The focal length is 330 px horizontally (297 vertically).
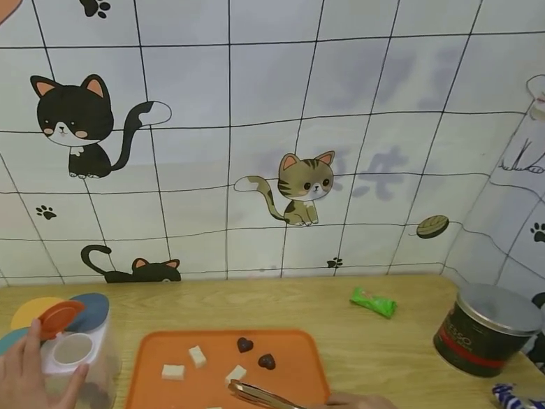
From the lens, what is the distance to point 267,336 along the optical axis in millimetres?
567

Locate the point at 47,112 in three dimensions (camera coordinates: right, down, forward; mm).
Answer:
(-312, -145, 430)

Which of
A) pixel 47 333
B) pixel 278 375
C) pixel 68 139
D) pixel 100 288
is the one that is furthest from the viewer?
pixel 100 288

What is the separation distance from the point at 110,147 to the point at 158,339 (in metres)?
0.365

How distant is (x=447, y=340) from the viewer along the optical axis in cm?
57.8

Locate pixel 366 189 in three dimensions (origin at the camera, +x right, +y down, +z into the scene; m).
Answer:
(0.175, -0.031, 0.671)

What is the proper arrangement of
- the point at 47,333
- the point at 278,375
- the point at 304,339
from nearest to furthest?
the point at 47,333
the point at 278,375
the point at 304,339

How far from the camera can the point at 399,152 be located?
25.35 inches

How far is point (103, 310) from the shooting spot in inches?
16.44

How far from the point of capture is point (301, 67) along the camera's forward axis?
498 millimetres

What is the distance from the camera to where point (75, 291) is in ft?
2.165

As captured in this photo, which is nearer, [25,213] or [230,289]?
[25,213]

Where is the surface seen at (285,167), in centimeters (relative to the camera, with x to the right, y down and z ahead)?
(2.1, -7.1, 59.7)

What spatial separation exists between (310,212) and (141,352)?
0.416 m

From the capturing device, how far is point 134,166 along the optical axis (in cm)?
50.2

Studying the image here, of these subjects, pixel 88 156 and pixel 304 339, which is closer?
pixel 88 156

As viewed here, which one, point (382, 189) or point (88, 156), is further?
point (382, 189)

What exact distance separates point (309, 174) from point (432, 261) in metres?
0.373

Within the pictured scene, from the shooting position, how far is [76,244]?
1.902 ft

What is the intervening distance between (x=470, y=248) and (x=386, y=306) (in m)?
0.210

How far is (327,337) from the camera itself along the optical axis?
602 mm

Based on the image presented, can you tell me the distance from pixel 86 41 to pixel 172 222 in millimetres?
331

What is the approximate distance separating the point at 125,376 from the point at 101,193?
328 millimetres
